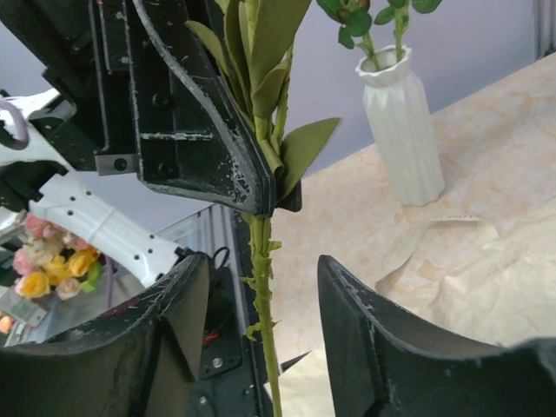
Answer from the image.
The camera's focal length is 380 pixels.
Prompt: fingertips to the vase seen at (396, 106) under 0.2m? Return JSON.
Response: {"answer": false}

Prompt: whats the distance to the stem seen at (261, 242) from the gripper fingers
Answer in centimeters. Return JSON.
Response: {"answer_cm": 1.8}

